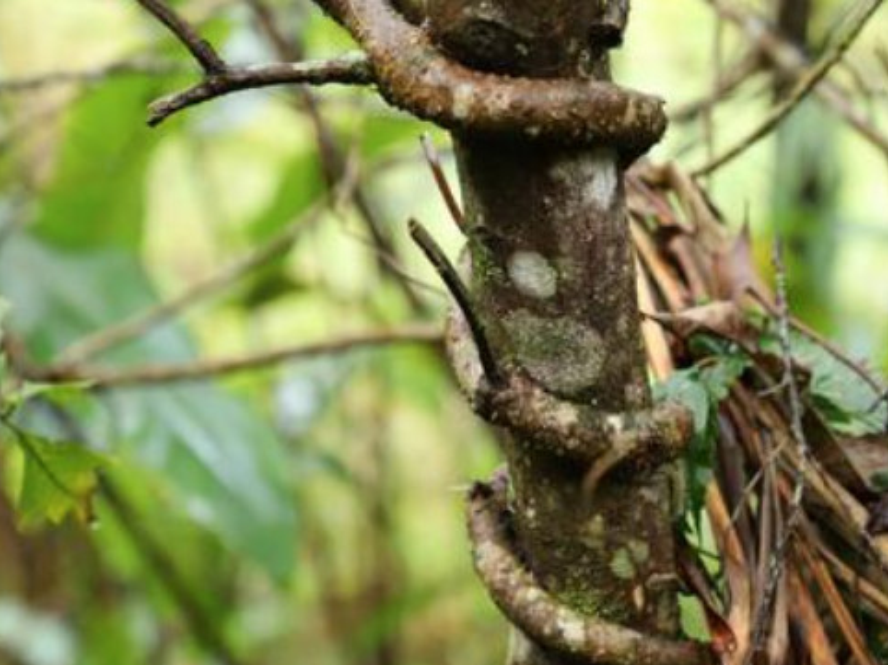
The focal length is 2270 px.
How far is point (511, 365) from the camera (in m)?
0.922
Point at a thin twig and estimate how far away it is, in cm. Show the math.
Location: (798, 444)
Edges: (758, 647), (780, 242)
Size in the image = sqrt((780 - 758)^2 + (647 - 242)^2) = 406 px
Actual size: about 18.6 cm
Distance from the camera = focal length * actual size / size in the image = 2270 * 18.6 / 406 = 104.0 cm
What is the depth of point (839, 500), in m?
1.058
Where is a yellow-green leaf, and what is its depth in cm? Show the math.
Location: (56, 479)
Edges: (50, 522), (59, 443)
Size in the image = sqrt((59 - 50)^2 + (522 - 443)^2) = 80 px
Actual size: about 3.8 cm
Distance from the camera = focal length * actual size / size in the image = 2270 * 3.8 / 80 = 107.8 cm
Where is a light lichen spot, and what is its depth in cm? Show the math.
Location: (557, 350)
Edges: (503, 319), (599, 374)
Size in the image = sqrt((599 - 503)^2 + (374 - 319)^2) = 111 px
Actual size: about 4.5 cm
Distance from the camera = focal length * actual size / size in the image = 2270 * 4.5 / 111 = 92.0 cm
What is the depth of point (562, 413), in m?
0.916
